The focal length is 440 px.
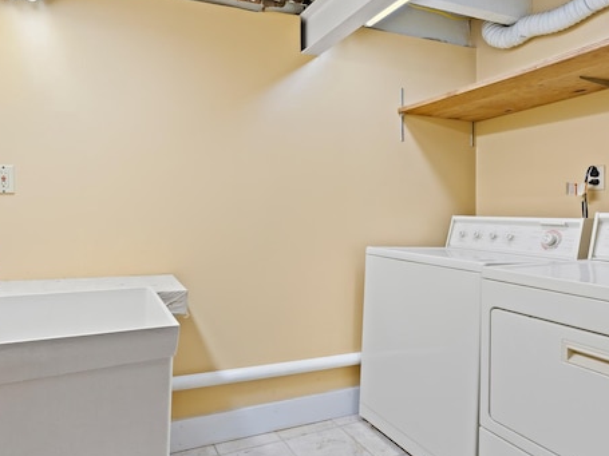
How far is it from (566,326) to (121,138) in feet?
5.88

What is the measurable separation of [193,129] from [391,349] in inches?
54.4

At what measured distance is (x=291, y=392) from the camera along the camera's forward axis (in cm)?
227

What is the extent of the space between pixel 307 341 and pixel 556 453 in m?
1.22

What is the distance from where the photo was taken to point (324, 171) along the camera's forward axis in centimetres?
229

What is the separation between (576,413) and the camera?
1.25m

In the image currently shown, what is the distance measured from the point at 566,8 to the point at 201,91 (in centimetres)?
177

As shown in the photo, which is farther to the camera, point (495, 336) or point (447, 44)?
point (447, 44)

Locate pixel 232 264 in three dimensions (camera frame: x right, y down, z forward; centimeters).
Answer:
(-35, 17, 211)

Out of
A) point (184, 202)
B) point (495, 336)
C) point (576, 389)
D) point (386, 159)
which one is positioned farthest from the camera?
point (386, 159)

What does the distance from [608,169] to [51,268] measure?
246 centimetres

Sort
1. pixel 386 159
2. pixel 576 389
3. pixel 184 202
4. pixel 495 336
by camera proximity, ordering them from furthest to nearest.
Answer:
pixel 386 159 > pixel 184 202 > pixel 495 336 > pixel 576 389

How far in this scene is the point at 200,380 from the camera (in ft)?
6.63

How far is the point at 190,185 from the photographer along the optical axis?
6.61 feet

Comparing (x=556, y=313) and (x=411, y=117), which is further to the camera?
(x=411, y=117)

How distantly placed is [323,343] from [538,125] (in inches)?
63.6

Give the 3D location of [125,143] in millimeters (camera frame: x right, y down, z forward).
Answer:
(-778, -367, 1896)

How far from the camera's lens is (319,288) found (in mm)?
2307

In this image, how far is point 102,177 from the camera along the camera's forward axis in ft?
6.11

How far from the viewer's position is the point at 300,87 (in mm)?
2214

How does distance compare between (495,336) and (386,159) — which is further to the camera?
(386,159)

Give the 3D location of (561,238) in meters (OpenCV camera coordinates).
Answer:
(1.11, 0.05, 1.92)
